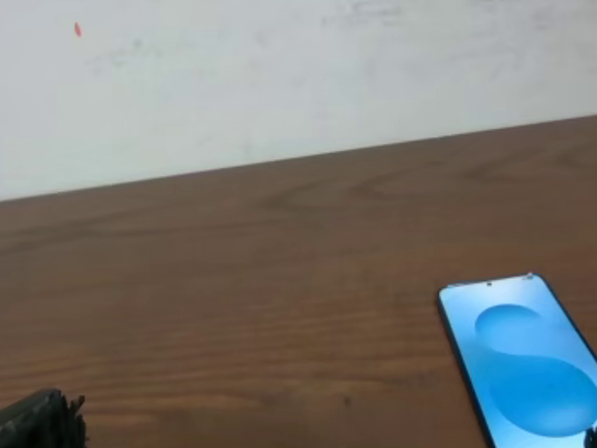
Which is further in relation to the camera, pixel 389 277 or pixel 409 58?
pixel 409 58

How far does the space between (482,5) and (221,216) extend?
1.131ft

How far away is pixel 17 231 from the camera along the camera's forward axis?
575 mm

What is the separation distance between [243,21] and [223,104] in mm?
90

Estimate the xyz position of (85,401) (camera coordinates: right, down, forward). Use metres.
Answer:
(-0.132, 0.110, 0.351)

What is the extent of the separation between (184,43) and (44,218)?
9.20 inches

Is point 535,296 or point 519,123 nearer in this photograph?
point 535,296

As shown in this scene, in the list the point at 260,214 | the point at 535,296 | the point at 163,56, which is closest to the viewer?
the point at 535,296

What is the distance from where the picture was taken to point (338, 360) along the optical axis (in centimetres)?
34.5

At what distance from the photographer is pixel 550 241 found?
1.374 feet

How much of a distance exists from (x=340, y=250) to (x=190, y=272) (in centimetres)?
12.4

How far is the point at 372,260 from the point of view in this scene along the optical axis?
434mm

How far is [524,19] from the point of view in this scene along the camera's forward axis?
56.8 cm

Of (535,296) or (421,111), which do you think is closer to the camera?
(535,296)

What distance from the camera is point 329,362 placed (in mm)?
345

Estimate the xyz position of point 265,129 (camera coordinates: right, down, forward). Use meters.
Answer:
(-0.036, -0.105, 0.620)

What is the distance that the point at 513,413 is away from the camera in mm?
282

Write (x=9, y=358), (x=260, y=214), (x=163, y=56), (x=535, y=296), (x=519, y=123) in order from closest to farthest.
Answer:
(x=535, y=296) → (x=9, y=358) → (x=260, y=214) → (x=163, y=56) → (x=519, y=123)

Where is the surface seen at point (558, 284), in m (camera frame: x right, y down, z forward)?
(0.182, 0.042, 0.374)

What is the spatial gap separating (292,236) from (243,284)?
2.84 inches

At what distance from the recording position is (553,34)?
576mm

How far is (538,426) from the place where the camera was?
27.2 cm

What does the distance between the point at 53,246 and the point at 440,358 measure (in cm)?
38.2
